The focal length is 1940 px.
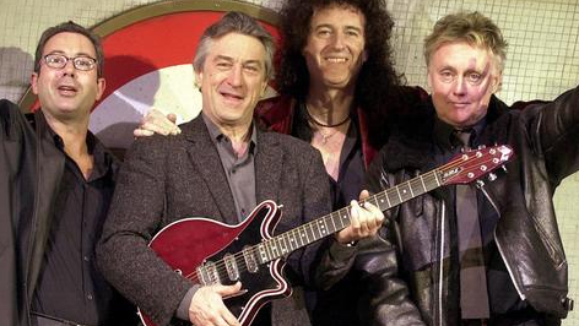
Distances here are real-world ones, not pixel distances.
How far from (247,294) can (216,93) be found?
88 cm

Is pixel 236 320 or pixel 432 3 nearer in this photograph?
pixel 236 320

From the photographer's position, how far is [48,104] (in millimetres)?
7378

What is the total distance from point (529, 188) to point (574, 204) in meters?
3.19

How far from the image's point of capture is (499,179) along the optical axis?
6638 millimetres

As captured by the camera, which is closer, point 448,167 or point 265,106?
point 448,167

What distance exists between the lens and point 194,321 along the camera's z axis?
590 centimetres

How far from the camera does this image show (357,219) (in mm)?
6038

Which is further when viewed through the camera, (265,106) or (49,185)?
(265,106)

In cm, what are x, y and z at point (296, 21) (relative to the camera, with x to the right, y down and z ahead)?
(3, -63, 866)

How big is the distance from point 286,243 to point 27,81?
10.0ft

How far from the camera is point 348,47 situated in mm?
8264

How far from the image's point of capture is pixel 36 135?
275 inches

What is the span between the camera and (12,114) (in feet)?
23.0

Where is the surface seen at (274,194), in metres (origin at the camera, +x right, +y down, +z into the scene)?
(-0.05, 0.11, 6.55)

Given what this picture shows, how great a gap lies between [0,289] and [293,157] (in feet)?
3.72

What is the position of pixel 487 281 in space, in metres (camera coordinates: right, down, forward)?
(0.67, 0.40, 6.58)

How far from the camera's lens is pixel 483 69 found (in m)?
6.78

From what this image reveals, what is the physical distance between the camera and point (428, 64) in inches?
277

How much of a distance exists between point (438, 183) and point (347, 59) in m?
2.11

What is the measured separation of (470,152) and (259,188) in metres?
0.78
